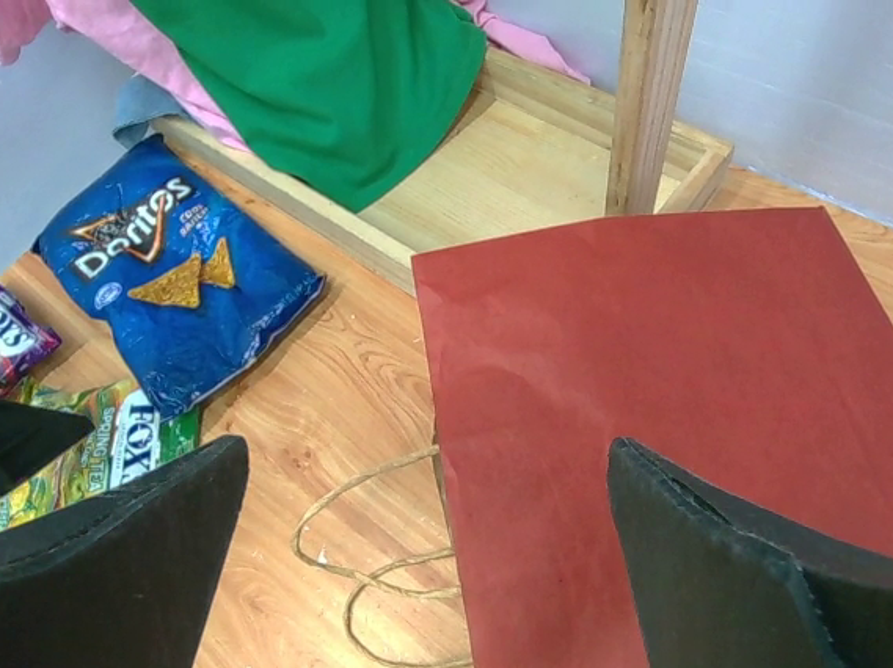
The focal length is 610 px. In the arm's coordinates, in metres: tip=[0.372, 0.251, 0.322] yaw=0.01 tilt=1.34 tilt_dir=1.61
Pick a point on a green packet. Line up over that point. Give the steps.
Green packet: pixel (129, 442)
Going straight down, the gripper lands at: (485, 564)
Error right in the picture ≈ -0.294 m
Error up in the picture ≈ 0.120 m
Picture right, in the arm's axes = (cos(yaw), sin(yaw)) = (cos(0.01), sin(0.01)) = (1.000, 0.010)
Picture up, in the arm's axes = (-sin(yaw), cos(yaw)) = (-0.010, 1.000)
Move = error right × picture right + error up × picture up = -0.294 × (1.000, 0.010) + 0.120 × (-0.010, 1.000) = (-0.295, 0.117) m
Target = tip + move = (0.372, 0.251) + (-0.295, 0.117) = (0.077, 0.368) m
Distance to move = √((-0.295)² + 0.117²) = 0.317 m
Already lined up (within 0.02 m)? 0.317 ≥ 0.02, so no
